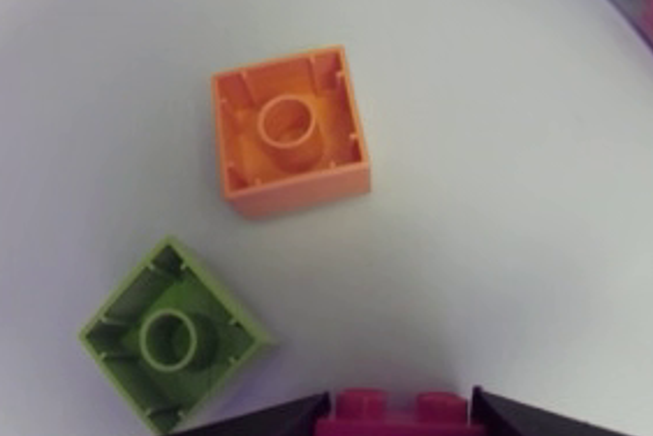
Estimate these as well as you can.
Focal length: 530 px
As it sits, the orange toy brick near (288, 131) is 0.023 m tall.
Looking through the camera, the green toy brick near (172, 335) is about 0.111 m away.
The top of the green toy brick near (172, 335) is 0.022 m above the work surface.
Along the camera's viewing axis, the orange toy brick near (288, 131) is 0.118 m out.
